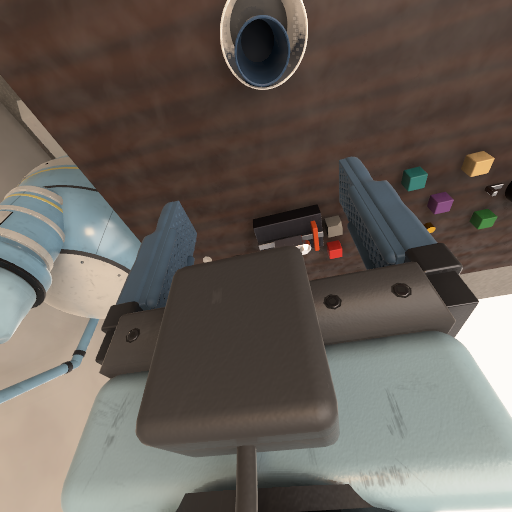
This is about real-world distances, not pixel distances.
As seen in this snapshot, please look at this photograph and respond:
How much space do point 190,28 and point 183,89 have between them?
6.4 centimetres

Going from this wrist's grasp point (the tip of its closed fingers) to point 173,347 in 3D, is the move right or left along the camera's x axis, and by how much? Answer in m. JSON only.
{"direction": "left", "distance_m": 0.018}

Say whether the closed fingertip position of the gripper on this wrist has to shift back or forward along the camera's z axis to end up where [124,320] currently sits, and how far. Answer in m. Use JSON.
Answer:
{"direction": "back", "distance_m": 0.072}

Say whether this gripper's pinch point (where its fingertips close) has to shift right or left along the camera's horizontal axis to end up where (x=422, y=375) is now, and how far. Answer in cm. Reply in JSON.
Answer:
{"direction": "right", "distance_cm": 3.1}

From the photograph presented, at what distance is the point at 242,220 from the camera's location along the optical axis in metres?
0.50

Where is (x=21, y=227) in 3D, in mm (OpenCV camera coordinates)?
(-466, -57, 496)

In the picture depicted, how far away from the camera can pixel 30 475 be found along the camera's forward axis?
81.6 cm

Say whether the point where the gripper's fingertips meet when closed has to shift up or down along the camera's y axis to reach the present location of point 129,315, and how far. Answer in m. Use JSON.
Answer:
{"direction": "down", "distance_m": 0.054}

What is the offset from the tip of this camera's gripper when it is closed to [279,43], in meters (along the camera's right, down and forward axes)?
(0.022, -0.189, 0.108)

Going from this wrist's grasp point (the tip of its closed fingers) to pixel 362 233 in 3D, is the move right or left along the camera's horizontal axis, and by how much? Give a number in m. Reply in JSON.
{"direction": "right", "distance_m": 0.048}

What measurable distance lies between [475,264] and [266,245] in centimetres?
56.5

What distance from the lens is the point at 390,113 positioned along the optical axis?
0.37 metres

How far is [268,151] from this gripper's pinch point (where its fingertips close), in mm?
281

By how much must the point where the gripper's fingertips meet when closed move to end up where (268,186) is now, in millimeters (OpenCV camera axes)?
(20, -90, 293)

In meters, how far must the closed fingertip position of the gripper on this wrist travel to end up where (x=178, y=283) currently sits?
0.11

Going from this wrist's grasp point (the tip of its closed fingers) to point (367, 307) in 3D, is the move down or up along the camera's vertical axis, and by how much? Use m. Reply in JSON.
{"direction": "down", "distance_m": 0.048}

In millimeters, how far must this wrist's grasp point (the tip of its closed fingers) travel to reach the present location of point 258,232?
332

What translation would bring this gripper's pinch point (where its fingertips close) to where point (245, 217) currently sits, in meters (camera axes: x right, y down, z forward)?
(-0.023, -0.042, 0.341)

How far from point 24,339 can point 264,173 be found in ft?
3.42

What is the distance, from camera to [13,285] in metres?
0.44
